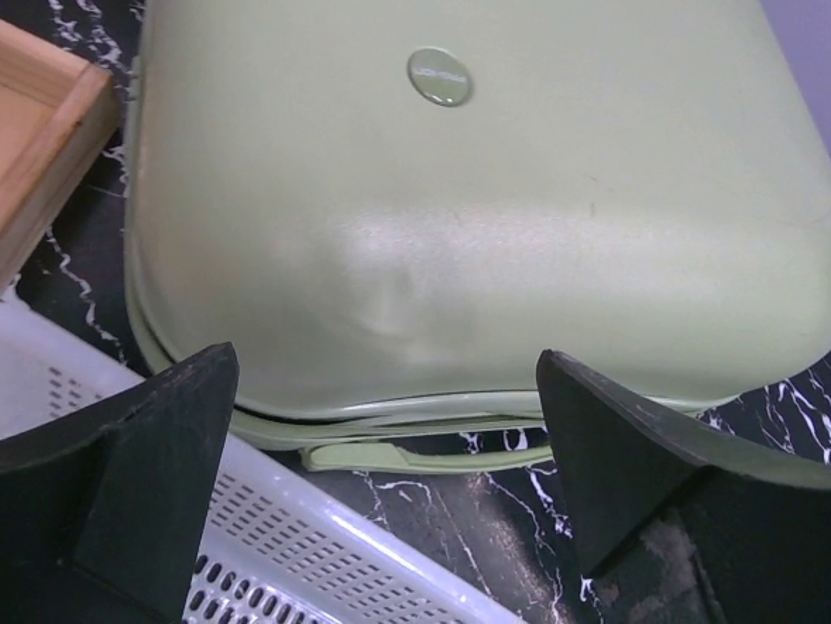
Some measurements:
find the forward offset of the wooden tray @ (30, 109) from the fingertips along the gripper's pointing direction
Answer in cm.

25.0 centimeters

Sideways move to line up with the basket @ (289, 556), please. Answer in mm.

Left 56 millimeters

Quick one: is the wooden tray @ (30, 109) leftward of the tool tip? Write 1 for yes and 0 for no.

1

